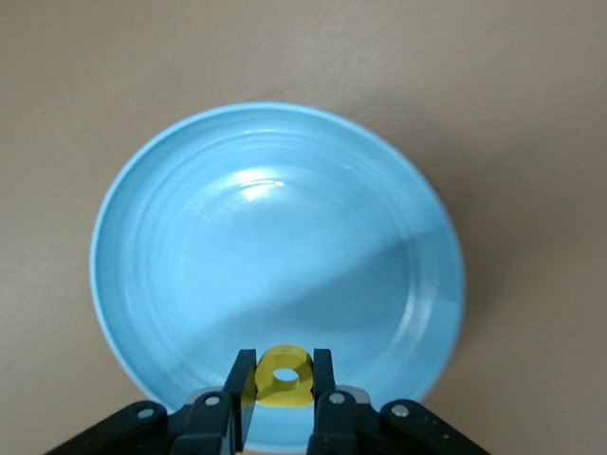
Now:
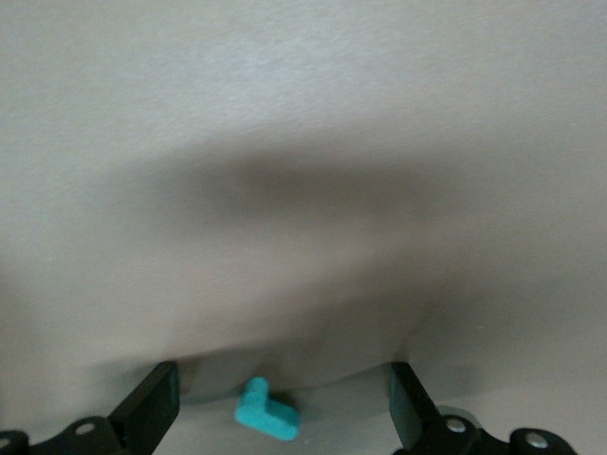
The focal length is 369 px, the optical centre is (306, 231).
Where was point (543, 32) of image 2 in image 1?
out of view
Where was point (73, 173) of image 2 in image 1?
[525, 66]
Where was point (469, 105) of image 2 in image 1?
out of view
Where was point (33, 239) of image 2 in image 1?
[494, 124]
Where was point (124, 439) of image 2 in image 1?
on the gripper
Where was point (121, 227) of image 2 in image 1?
[561, 97]
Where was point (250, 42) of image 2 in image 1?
out of view
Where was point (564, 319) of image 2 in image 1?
out of view
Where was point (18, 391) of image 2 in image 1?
[477, 247]
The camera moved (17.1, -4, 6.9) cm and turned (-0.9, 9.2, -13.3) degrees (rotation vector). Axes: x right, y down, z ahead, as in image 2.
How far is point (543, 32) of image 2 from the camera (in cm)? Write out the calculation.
In image 1: out of view, so can't triangulate
Depth ≈ 11.0 cm
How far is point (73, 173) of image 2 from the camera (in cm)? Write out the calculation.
In image 1: (525, 66)
Lens distortion: small
Without the rotation = (525, 66) rotated by (0.9, -9.2, 13.3) degrees = (482, 117)
Shift in x = 482 - 73 = 409 px
Pixels from centre = 482 - 306 = 176 px
Depth = (focal length × move right - pixels from centre × move ahead) / shift = (369 × 17.1 - 176 × 6.9) / 409 = (6309.9 - 1214.4) / 409 = 5095.5 / 409 = 12.5 cm
